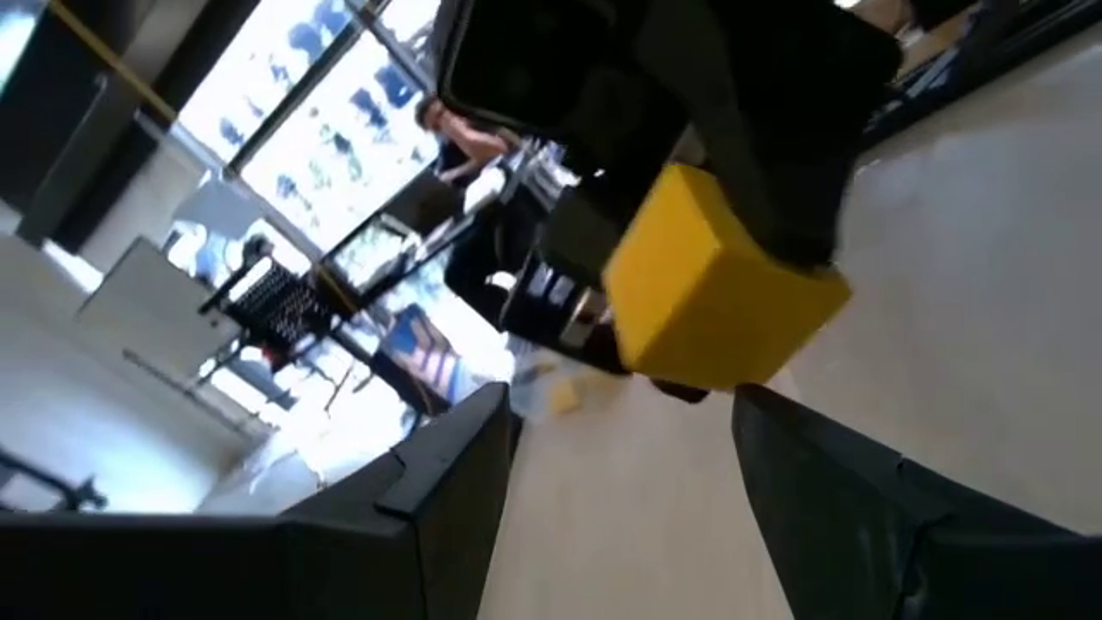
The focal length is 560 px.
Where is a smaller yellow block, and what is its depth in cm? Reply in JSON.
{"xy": [717, 310], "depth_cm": 9.6}
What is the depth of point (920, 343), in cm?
34.5
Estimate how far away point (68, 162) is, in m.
3.408
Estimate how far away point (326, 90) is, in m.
3.200
